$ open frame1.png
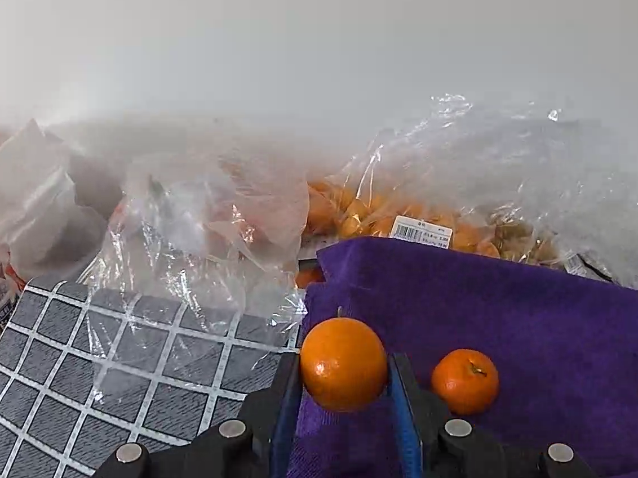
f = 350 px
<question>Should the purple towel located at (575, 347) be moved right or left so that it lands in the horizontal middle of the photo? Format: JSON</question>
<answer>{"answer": "left"}</answer>
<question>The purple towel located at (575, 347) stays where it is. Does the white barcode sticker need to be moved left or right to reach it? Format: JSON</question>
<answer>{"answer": "right"}</answer>
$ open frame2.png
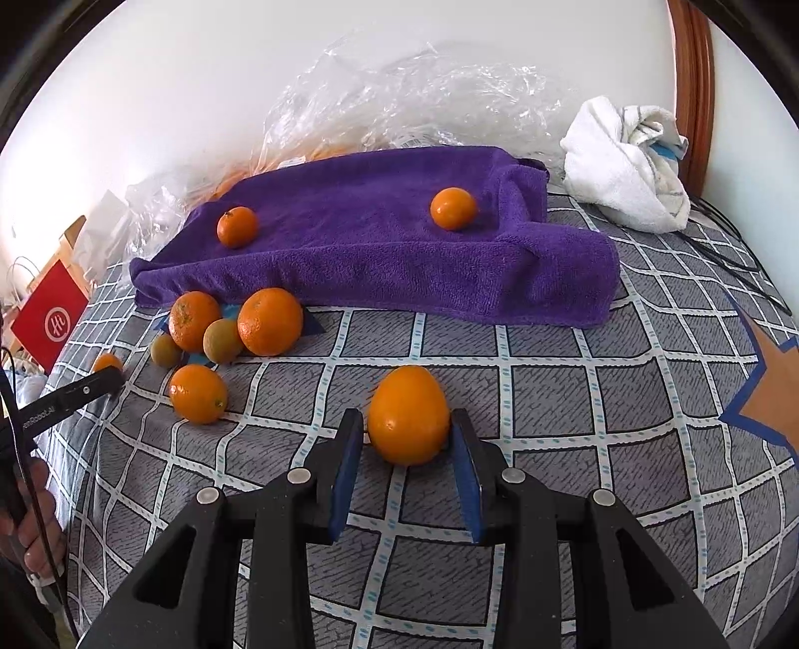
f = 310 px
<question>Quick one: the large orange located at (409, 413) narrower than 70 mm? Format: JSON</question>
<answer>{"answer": true}</answer>
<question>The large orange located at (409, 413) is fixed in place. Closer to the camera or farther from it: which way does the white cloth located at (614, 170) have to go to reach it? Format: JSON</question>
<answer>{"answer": "closer"}</answer>
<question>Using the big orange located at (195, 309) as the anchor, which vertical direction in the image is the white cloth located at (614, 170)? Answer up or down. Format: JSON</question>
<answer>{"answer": "up"}</answer>
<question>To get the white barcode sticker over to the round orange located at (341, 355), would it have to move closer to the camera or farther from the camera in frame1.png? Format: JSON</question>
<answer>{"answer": "closer"}</answer>
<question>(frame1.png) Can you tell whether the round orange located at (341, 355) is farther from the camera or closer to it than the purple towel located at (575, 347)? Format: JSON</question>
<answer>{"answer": "closer"}</answer>
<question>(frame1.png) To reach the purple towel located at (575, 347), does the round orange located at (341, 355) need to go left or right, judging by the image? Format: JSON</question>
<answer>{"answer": "right"}</answer>
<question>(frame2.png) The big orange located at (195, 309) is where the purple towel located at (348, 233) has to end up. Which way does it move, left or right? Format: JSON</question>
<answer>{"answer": "left"}</answer>
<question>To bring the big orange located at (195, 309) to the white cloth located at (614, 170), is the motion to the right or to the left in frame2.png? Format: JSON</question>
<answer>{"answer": "right"}</answer>
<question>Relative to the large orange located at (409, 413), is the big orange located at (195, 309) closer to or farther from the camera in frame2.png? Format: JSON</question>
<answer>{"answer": "farther"}</answer>
